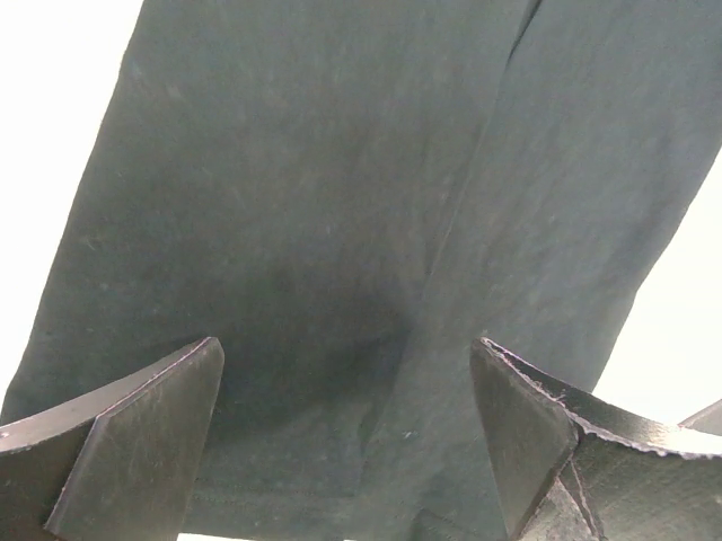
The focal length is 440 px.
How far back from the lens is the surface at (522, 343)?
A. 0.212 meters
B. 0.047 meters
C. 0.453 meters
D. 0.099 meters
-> A. 0.212 meters
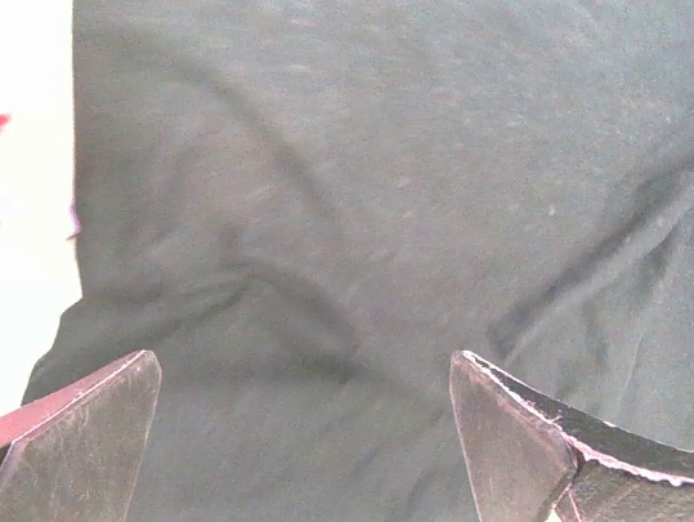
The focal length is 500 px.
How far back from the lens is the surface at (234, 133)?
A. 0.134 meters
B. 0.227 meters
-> B. 0.227 meters
